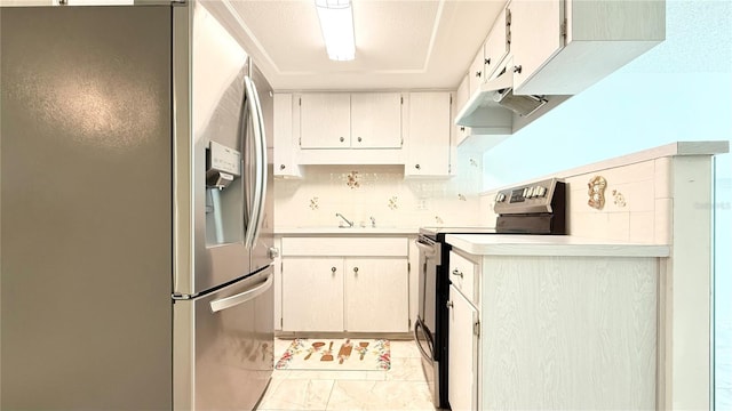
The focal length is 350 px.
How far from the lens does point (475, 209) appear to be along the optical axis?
326cm

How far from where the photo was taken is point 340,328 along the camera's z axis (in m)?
2.76

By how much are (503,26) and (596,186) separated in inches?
36.0

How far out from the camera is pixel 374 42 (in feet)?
7.09

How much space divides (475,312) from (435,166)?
1.97 metres

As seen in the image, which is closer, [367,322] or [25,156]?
[25,156]

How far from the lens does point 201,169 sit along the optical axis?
117cm

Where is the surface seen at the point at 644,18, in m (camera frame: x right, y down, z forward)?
(0.89, -0.60, 1.12)

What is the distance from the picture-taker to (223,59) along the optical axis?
1.30 m

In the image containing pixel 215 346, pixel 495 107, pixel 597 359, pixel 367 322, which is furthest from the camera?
pixel 367 322

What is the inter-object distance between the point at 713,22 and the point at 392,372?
2.81 meters

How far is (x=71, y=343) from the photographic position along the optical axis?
1.15 m

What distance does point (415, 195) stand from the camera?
130 inches

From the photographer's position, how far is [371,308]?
2.76m

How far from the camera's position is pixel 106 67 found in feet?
3.74

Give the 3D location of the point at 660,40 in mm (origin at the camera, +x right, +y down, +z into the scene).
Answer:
(949, -532, 1126)

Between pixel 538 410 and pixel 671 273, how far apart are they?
565 mm

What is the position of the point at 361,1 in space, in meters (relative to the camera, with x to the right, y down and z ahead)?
(-0.02, -1.01, 1.73)

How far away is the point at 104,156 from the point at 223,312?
2.18 feet

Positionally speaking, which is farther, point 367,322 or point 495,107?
point 367,322

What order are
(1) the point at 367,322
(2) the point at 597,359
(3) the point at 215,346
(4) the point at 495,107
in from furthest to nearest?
(1) the point at 367,322, (4) the point at 495,107, (3) the point at 215,346, (2) the point at 597,359

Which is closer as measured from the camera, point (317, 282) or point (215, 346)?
point (215, 346)

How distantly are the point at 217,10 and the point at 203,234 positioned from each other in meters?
1.30
